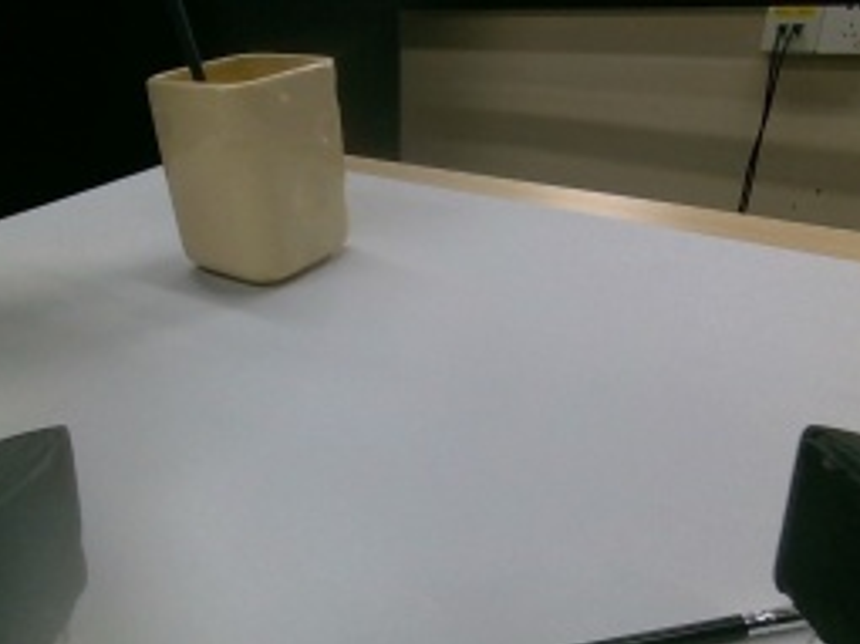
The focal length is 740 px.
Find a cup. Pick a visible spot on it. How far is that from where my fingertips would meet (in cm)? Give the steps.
Where the fingertips would meet: pixel (420, 445), depth: about 11.2 cm
Cup: pixel (247, 126), depth: about 36.6 cm
Ahead = object depth - fingertip depth = 36.6 - 11.2 = 25.4 cm
Right of the fingertips: about -6.6 cm
Down from the fingertips: about -14.5 cm
Straight-line distance = sqrt(ahead^2 + right^2 + down^2) = sqrt(25.4^2 + (-6.6)^2 + (-14.5)^2) = 30.0 cm
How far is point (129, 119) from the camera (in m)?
0.958
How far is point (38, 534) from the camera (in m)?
0.078
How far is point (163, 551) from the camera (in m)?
0.246
